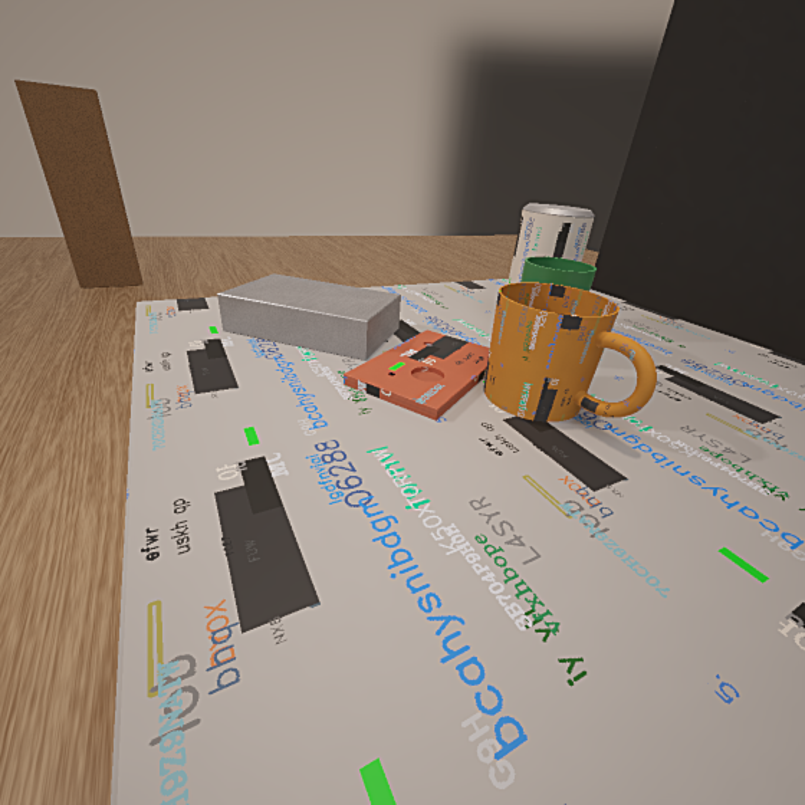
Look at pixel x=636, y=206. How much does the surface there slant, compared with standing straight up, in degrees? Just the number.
0
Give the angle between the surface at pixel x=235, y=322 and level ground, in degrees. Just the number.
90
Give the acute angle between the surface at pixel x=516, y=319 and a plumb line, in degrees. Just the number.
2
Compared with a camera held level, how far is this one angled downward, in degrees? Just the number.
30
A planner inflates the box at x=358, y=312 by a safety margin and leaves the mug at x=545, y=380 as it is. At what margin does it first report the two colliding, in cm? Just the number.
10
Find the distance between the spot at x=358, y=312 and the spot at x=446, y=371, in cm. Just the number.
9
